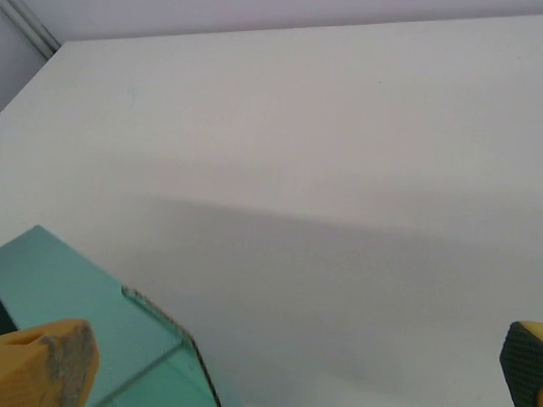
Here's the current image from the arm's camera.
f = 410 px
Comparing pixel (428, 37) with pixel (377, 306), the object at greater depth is pixel (428, 37).
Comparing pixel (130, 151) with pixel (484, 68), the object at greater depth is pixel (130, 151).
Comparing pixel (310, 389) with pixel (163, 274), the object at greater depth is pixel (163, 274).
